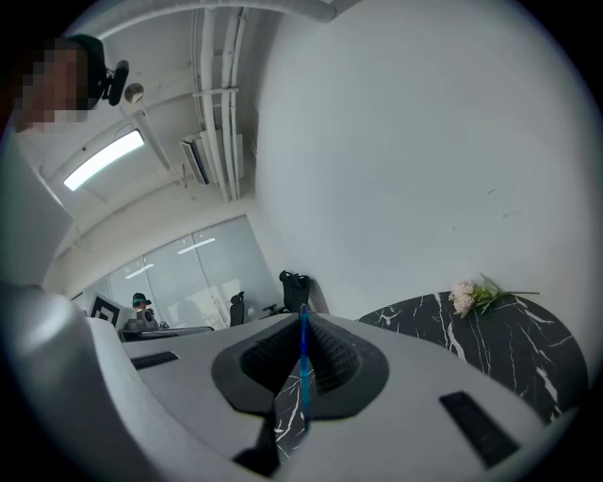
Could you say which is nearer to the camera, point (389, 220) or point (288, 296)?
point (389, 220)

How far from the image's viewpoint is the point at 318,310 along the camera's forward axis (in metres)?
1.910

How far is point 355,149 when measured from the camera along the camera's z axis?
59.2 centimetres

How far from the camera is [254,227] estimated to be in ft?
9.450

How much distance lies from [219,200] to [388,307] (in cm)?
340.7

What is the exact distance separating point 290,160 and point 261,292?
92.23 inches

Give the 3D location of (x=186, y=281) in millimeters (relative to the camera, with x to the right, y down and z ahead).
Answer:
(-2292, 780, 2288)

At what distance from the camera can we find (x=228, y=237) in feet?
8.863

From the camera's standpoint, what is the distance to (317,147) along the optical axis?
810mm

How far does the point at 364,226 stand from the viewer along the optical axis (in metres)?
0.737

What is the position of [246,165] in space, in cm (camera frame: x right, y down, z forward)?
(-120.3, -164.6, 270.7)

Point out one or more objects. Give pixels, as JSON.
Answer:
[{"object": "thin blue stick", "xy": [302, 368]}]

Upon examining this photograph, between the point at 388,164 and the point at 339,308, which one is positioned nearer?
the point at 388,164

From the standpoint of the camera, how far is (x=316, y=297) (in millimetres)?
1830

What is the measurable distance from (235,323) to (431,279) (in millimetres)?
2502

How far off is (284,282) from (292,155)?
211.2 cm

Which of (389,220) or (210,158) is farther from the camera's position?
(210,158)

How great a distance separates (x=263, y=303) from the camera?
101.50 inches
